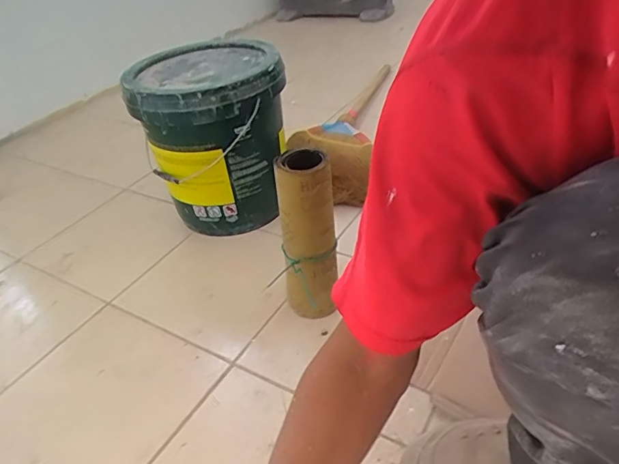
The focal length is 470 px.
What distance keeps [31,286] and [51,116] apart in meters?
0.922

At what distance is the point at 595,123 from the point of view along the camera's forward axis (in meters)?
0.237

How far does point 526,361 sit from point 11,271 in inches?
43.36

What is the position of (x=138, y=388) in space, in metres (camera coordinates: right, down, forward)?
(-0.263, 0.241, 0.726)

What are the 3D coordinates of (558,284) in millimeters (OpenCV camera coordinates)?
(98, 21, 185)

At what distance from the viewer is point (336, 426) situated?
1.322ft

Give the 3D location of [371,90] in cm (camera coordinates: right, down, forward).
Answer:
(20.0, -45.7, 152.2)

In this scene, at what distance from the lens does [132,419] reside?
0.683 meters

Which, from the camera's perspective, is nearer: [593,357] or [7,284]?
[593,357]

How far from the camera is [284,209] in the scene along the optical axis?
674 millimetres

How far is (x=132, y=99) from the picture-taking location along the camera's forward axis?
0.829m

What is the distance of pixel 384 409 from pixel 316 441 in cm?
6.8

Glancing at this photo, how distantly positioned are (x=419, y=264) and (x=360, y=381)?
0.138 meters

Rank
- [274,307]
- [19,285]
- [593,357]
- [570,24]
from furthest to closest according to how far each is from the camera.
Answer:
[19,285] > [274,307] > [570,24] > [593,357]

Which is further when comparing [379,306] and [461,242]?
[379,306]

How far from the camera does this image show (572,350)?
0.186 meters

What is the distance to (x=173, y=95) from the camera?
794mm

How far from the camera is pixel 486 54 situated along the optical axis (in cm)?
23.3

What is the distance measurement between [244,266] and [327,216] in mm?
322

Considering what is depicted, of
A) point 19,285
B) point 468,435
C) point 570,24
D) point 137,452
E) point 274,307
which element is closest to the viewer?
point 570,24

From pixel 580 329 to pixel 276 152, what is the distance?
816 mm

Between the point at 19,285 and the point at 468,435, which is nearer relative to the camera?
the point at 468,435

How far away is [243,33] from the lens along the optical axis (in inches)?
87.40
